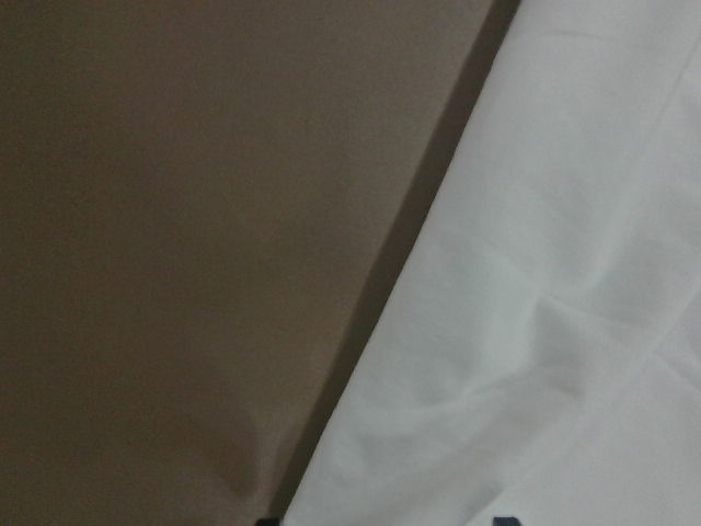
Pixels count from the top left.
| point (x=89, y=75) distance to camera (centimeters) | 14.4 |
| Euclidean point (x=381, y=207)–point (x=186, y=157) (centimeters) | 6.6 |
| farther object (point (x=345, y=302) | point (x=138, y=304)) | point (x=345, y=302) |
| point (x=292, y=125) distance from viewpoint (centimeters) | 16.4 |
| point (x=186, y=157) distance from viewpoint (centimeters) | 15.4 |
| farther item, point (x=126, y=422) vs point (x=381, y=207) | point (x=381, y=207) |
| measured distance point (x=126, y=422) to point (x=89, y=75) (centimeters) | 10.1 |
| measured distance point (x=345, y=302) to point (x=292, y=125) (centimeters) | 6.1 |
